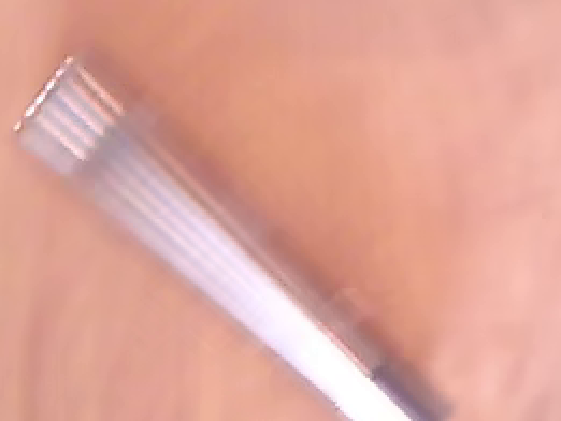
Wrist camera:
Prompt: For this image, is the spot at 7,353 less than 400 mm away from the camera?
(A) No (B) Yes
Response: (B) Yes

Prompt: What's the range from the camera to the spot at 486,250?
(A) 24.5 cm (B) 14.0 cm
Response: (A) 24.5 cm

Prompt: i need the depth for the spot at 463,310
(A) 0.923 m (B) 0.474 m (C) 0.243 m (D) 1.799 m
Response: (C) 0.243 m

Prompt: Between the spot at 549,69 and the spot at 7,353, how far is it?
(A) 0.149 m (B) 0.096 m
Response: (A) 0.149 m

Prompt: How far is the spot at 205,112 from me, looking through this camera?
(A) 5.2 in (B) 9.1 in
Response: (B) 9.1 in

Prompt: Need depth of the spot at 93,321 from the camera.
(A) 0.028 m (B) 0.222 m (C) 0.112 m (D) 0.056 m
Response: (B) 0.222 m

